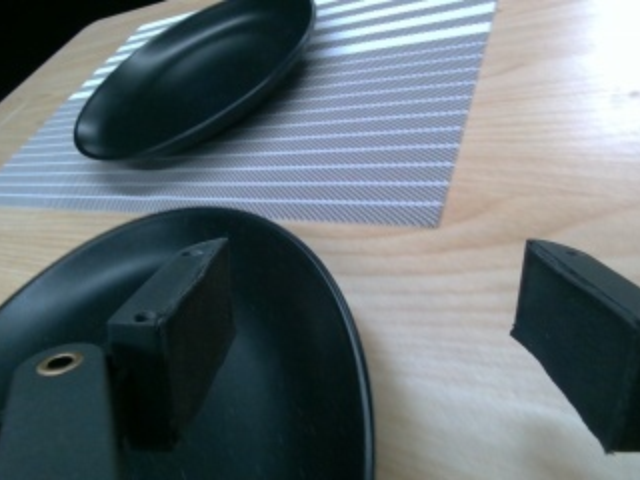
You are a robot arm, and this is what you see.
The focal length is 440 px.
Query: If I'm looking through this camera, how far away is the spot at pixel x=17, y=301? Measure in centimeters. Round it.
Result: It's 22 centimeters away.
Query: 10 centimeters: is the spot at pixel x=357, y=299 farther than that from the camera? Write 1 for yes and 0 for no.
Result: 1
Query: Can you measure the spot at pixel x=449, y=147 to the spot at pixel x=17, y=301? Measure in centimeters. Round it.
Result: About 22 centimeters, straight-line.
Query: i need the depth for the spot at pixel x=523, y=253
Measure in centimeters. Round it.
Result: 16 centimeters.
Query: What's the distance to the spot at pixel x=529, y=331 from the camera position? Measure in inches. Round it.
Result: It's roughly 4 inches from the lens.
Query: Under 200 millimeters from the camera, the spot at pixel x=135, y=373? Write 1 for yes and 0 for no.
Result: 1
